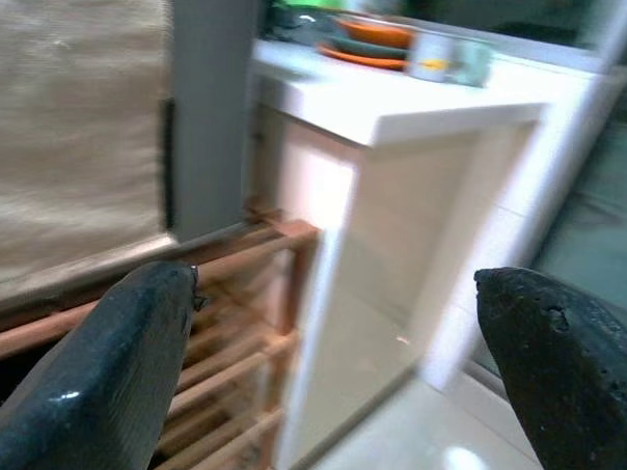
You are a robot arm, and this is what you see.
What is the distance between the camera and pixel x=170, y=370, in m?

I'd estimate 0.083 meters.

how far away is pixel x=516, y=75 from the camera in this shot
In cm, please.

About 79.7 centimeters from the camera.

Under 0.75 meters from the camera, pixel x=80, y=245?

yes

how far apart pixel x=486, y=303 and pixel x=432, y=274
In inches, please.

Around 29.0 inches.

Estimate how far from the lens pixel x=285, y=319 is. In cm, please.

About 59.7 centimeters from the camera.

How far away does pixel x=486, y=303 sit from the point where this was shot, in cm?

It's about 9.3 centimeters away.

